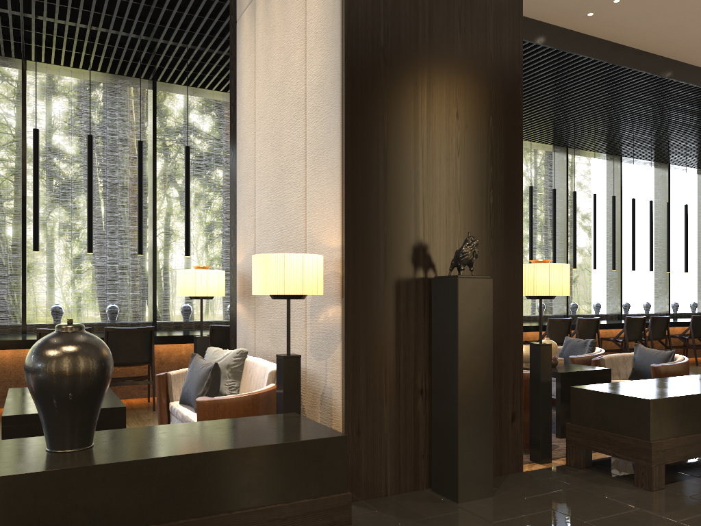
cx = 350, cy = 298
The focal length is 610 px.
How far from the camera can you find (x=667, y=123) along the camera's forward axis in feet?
32.4

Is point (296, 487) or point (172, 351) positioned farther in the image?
point (172, 351)

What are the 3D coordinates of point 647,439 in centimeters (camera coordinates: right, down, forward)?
(169, 80, 345)

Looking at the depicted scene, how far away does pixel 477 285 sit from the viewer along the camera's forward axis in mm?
3272

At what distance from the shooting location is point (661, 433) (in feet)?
11.4

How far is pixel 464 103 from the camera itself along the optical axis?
360 cm

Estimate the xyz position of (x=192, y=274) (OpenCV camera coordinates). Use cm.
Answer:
(-122, -19, 468)

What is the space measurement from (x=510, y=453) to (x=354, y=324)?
1.37 meters

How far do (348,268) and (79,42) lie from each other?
5.95 m

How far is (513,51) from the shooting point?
3772 mm

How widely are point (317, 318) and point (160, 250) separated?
16.5ft

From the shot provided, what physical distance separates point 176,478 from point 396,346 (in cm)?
152

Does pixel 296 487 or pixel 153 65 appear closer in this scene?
pixel 296 487

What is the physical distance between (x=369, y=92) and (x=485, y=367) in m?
1.62

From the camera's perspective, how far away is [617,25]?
6.86 meters

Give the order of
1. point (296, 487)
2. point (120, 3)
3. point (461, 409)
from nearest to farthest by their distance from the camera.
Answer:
point (296, 487)
point (461, 409)
point (120, 3)

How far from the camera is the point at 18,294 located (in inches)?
285

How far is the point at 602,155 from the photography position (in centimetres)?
1195

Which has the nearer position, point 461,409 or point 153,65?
point 461,409

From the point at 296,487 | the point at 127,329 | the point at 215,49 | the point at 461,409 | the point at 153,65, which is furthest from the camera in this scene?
the point at 153,65

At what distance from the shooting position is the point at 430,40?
11.4 feet

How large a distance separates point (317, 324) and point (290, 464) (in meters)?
1.28

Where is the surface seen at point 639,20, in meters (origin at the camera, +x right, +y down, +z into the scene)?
(3.22, -3.09, 6.74)
